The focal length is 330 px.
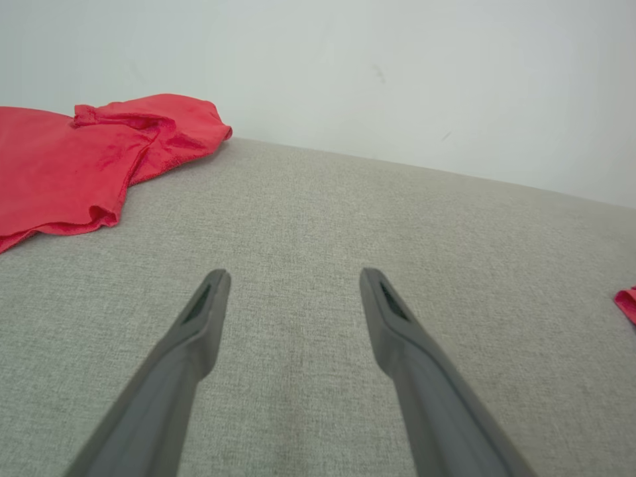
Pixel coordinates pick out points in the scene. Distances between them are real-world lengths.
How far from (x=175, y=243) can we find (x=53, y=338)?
0.292ft

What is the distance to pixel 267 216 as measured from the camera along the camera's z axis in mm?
264

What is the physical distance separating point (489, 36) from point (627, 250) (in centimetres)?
39.6

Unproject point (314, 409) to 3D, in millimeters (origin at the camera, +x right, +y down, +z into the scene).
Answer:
(-2, 82, 157)

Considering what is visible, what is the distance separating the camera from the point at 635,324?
24.9 cm

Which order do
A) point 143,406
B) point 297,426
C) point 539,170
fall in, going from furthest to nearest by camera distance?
point 539,170 → point 297,426 → point 143,406

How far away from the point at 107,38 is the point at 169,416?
2.221 ft

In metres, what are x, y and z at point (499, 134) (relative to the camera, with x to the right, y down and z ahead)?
(0.345, -0.198, 0.646)

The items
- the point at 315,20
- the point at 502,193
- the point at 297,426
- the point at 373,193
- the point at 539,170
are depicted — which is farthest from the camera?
the point at 539,170

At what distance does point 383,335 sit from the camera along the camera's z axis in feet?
0.270

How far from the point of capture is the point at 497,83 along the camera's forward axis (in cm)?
58.9

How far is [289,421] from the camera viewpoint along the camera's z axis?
5.95 inches

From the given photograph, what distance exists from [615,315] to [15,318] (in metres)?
0.393

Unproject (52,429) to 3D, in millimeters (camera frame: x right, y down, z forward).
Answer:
(-114, 83, 128)

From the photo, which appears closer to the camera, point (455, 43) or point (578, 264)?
point (578, 264)

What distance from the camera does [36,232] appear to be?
0.669 feet

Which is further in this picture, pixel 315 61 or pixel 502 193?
pixel 315 61

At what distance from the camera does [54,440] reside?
0.413 feet

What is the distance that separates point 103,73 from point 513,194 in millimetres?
685

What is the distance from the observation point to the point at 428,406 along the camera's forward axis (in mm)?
65

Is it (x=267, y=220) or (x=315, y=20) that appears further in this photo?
(x=315, y=20)

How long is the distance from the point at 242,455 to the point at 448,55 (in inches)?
24.87

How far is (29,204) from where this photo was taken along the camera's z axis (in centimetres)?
21.3
